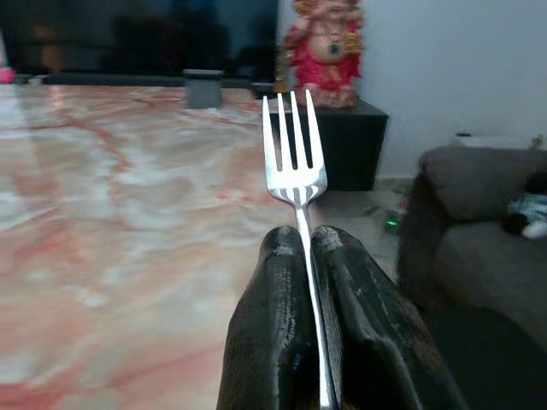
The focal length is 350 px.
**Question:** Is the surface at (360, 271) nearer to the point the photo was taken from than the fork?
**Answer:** Yep

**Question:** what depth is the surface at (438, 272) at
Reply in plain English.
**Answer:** From where the picture was taken, the surface at (438, 272) is about 96.3 cm away.

